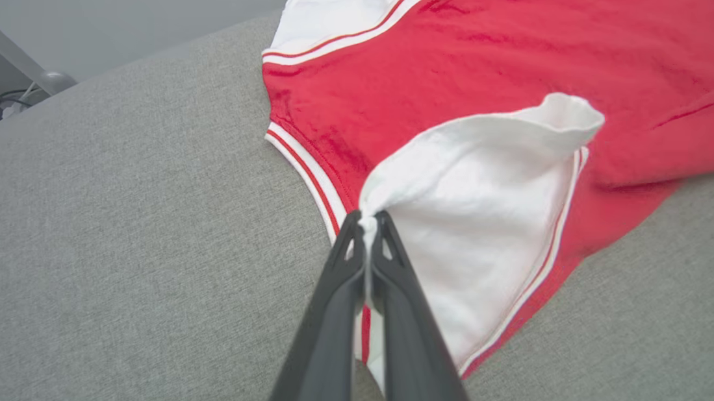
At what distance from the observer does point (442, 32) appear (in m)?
0.27

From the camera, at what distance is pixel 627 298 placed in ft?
0.60

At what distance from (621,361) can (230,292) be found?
228 millimetres

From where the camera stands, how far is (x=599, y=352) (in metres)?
0.17

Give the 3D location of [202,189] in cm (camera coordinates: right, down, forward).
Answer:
(-10.8, -0.8, 22.3)

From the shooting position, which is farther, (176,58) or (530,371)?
(176,58)

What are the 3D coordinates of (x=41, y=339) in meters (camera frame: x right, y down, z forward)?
(-0.199, 0.088, 0.191)

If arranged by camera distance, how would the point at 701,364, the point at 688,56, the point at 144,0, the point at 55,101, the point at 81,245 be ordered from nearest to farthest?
1. the point at 701,364
2. the point at 81,245
3. the point at 688,56
4. the point at 55,101
5. the point at 144,0

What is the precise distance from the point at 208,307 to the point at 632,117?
0.32m

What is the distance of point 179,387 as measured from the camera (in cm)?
17.4

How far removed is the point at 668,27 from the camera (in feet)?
0.85

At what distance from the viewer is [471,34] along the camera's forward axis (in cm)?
26.2

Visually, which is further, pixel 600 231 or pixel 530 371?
pixel 600 231

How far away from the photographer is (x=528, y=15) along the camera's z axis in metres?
0.27

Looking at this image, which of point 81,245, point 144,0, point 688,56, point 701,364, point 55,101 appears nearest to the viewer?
point 701,364

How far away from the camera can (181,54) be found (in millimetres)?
300

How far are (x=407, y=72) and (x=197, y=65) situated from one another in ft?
0.62

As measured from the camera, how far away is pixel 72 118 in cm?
27.3

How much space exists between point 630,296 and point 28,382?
36.6 cm

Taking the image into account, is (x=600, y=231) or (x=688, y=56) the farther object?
(x=688, y=56)

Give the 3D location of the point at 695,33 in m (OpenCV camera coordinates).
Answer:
(0.295, -0.146, 0.258)

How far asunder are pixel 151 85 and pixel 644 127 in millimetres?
396

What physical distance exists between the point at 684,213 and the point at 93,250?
0.39 m
